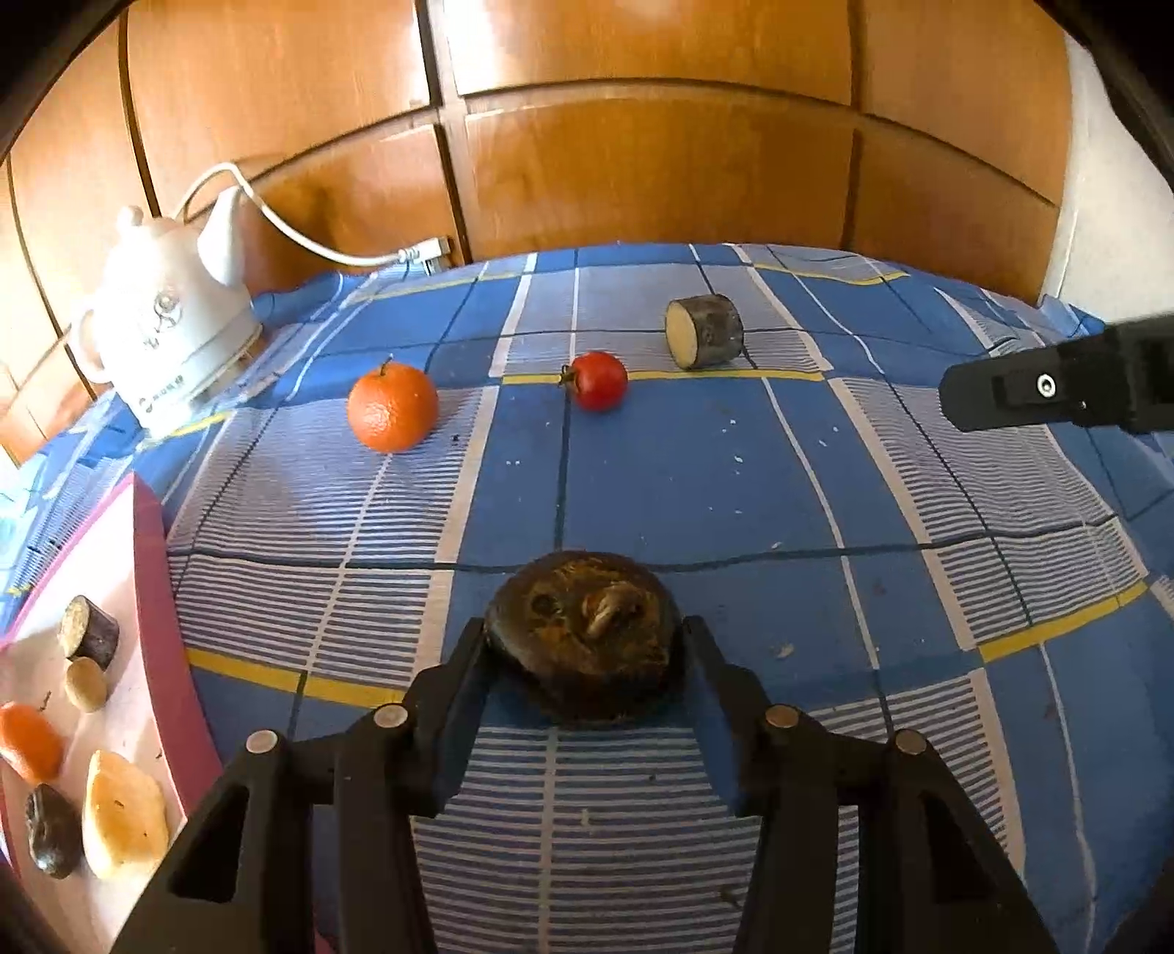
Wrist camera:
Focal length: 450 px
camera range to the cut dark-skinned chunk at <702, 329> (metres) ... 0.192
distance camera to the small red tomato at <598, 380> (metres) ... 0.182
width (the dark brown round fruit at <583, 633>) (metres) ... 0.044
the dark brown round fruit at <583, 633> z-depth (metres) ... 0.101
